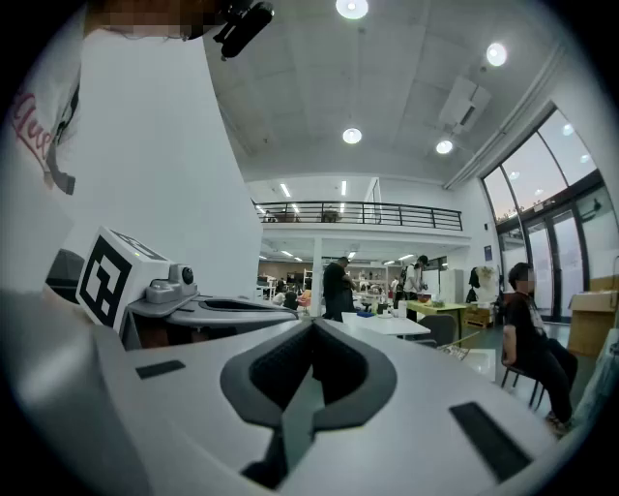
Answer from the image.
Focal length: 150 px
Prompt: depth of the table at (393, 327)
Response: Approximately 1.027 m.

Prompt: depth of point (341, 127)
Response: Approximately 3.987 m.

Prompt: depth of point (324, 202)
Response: Approximately 4.759 m.

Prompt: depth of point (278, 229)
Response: Approximately 4.550 m.

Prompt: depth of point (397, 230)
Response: Approximately 4.008 m.

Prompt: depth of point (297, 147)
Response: Approximately 4.932 m.

